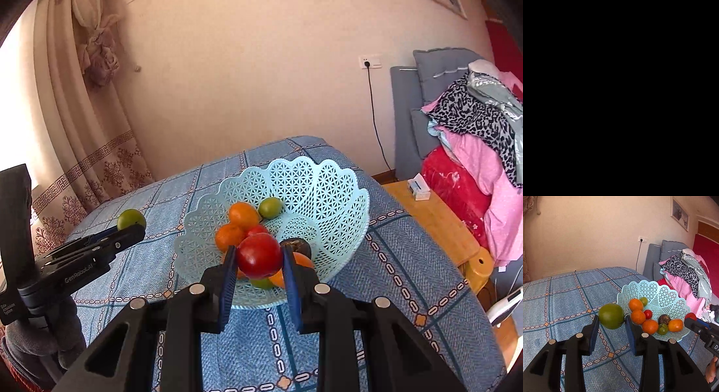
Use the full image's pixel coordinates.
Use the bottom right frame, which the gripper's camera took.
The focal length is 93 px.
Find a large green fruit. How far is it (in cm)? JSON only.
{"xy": [611, 316], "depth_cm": 10.9}
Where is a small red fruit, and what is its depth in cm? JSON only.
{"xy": [648, 314], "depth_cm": 22.2}
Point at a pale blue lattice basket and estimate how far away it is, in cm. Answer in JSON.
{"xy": [662, 292], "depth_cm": 28.3}
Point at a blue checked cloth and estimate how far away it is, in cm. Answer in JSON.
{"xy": [559, 304], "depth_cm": 24.5}
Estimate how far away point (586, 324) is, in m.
0.214
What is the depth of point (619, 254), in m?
1.173
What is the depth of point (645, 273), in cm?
150.6
